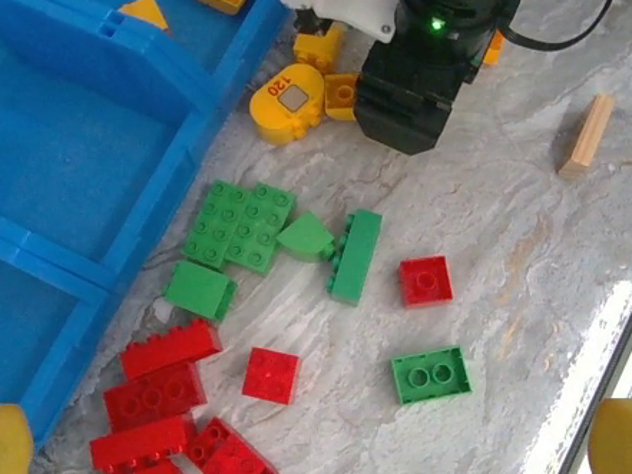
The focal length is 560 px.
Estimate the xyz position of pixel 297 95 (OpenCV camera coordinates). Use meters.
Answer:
(-0.015, -0.109, 0.429)

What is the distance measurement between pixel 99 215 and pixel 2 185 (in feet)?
0.30

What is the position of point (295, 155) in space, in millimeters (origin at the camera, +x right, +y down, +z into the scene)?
(-16, -66, 450)

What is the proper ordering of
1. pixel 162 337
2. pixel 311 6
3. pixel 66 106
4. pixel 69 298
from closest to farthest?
pixel 311 6
pixel 162 337
pixel 69 298
pixel 66 106

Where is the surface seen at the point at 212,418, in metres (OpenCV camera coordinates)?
(-0.070, 0.123, 0.381)

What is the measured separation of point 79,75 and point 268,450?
0.33 metres

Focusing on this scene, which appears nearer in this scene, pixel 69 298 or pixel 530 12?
pixel 69 298

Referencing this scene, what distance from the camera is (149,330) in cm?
41.8

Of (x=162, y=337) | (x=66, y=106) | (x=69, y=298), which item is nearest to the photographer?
(x=162, y=337)

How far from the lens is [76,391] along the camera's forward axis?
0.41 metres

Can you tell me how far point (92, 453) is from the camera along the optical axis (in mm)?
366

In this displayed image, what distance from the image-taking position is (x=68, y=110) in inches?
18.47

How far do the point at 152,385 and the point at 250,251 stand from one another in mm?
116

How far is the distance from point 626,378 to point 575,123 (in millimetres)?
194

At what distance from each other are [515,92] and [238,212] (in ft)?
0.80

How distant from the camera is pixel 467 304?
0.41 meters

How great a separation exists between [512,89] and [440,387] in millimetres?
243

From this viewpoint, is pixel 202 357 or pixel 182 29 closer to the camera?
pixel 202 357

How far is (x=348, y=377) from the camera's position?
0.40 m

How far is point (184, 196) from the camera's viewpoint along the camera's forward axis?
1.384 ft

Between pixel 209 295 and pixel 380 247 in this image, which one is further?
pixel 380 247

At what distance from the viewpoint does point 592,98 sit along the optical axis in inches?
17.68

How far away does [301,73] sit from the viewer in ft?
1.42
